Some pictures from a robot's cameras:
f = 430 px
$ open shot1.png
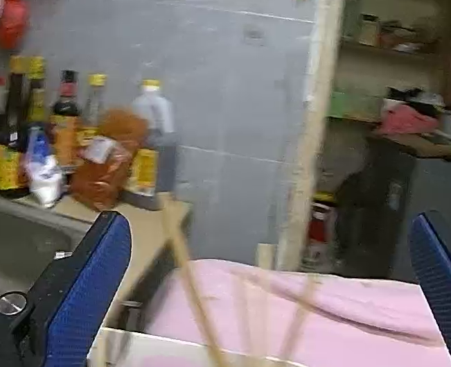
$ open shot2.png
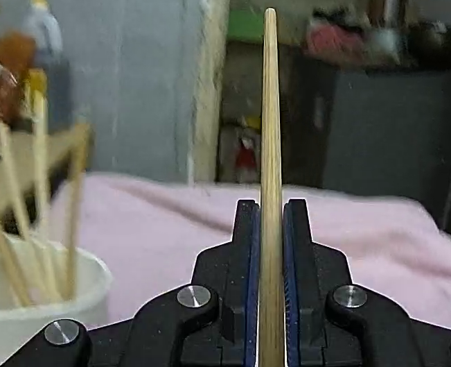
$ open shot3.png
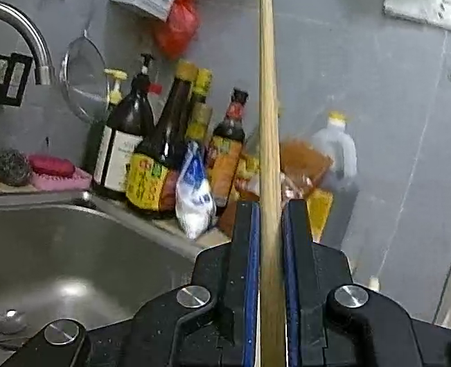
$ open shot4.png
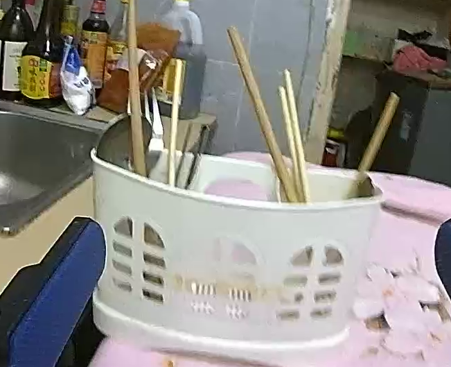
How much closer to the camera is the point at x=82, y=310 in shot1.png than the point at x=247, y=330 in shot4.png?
172 mm
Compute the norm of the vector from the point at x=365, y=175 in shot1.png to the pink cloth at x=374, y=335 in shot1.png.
1274 mm
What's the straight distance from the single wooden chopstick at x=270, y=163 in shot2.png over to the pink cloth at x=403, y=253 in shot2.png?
350 mm
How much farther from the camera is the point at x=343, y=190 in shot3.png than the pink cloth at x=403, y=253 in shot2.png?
265 mm
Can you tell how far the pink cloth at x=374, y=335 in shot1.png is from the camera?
483 mm
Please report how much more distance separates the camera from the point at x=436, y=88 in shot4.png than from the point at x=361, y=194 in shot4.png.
923 mm
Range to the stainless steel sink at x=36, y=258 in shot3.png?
608 mm
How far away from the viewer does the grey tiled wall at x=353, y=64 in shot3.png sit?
746 mm
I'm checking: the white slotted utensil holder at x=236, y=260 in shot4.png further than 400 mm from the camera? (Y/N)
N
